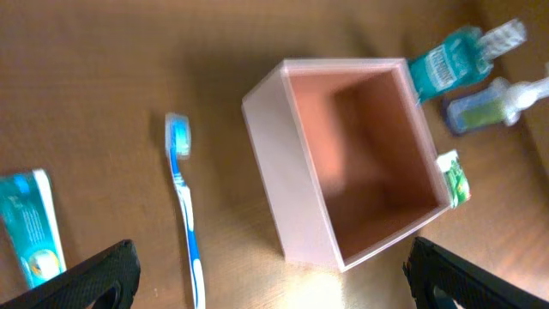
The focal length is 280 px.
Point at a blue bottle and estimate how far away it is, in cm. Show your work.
Position in the image: (455, 65)
Edges: (459, 29), (478, 81)
Span in the image = sqrt((478 - 459)**2 + (81 - 29)**2) = 55 px
Physical span ~ 8.0 cm
Distance = focal length * physical span / span in the image = 280 * 8.0 / 55 = 40.7 cm
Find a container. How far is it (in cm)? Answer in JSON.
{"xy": [340, 136], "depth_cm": 39.7}
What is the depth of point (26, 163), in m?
0.221
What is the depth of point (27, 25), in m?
0.243
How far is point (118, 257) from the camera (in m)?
0.084
